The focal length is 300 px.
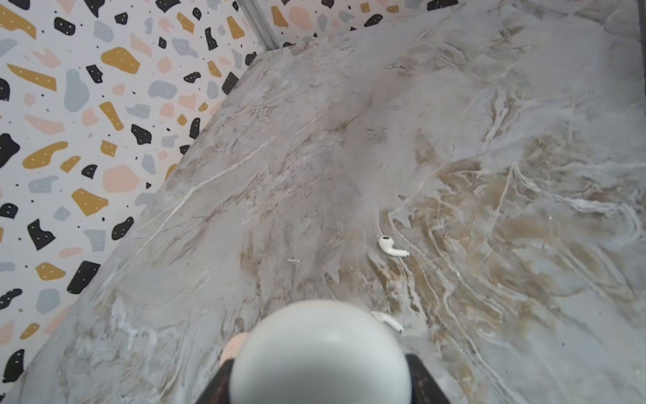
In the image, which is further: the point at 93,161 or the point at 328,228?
the point at 93,161

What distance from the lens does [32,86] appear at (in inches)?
18.27

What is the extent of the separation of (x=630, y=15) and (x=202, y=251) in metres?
0.608

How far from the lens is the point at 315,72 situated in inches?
23.80

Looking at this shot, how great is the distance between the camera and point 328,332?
7.3cm

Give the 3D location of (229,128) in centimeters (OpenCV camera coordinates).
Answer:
(-19.8, -14.3, 62.9)

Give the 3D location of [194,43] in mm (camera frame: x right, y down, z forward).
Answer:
(-288, -329, 671)

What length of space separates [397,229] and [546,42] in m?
0.305

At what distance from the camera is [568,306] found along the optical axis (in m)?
0.229

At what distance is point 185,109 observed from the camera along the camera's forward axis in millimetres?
668

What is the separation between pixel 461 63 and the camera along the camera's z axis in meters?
0.436

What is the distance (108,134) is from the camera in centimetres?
55.4

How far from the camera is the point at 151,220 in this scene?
1.802 ft

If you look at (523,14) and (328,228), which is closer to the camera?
(328,228)

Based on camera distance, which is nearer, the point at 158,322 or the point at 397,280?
the point at 397,280

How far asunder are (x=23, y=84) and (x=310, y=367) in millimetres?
633

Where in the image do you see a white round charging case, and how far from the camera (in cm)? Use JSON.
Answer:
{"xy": [320, 377], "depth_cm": 7.0}

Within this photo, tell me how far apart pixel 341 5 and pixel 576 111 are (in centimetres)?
54.2
